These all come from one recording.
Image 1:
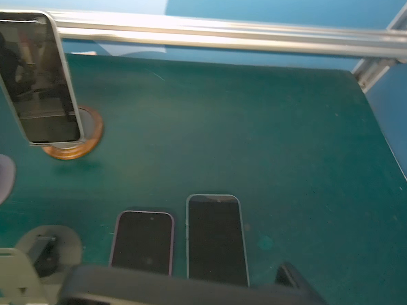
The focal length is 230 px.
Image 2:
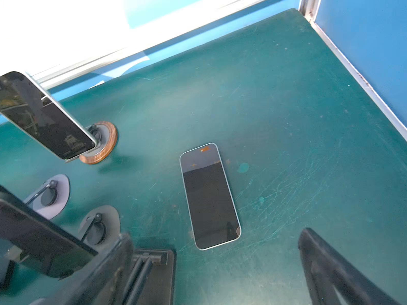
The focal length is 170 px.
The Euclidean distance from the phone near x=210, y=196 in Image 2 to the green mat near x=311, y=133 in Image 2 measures 192 millimeters.
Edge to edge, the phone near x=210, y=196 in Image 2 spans 73 millimeters.
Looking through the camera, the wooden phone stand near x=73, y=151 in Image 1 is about 336 millimeters away.
